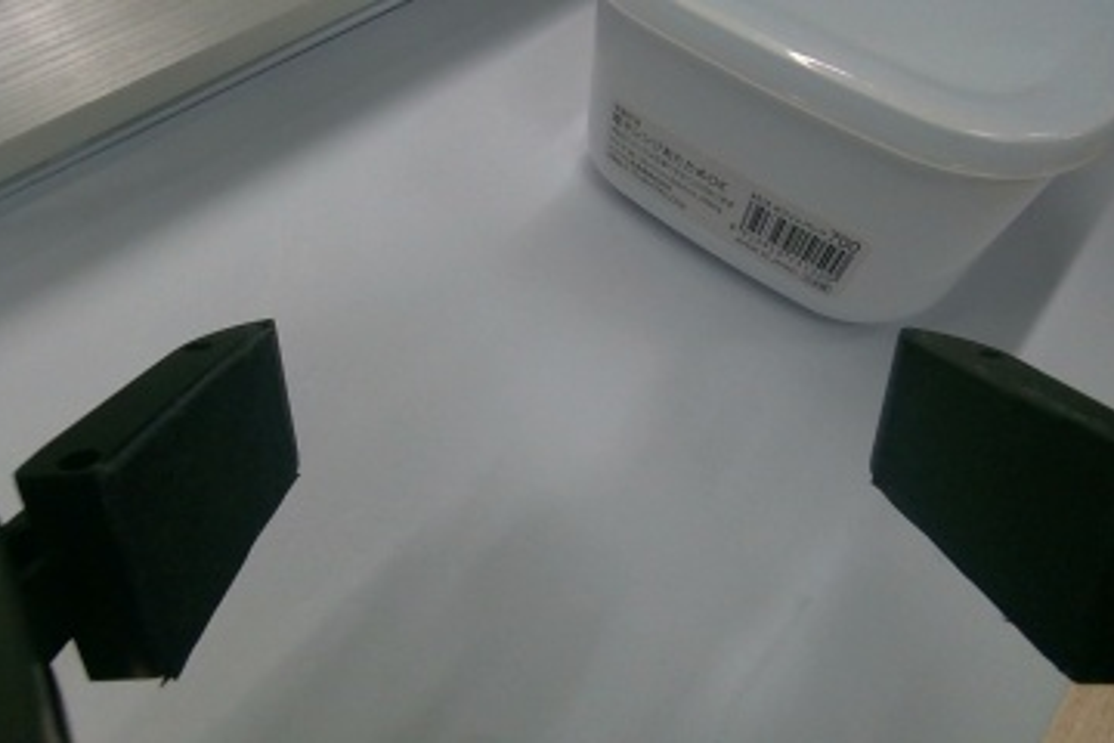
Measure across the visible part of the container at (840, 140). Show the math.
Physical size ≈ 10.4 cm
Edges: (592, 162), (1084, 162)
Apparent size = 1084 − 592 = 492 px
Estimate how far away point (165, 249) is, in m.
0.176
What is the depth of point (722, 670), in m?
0.125
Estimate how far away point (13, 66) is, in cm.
19.1
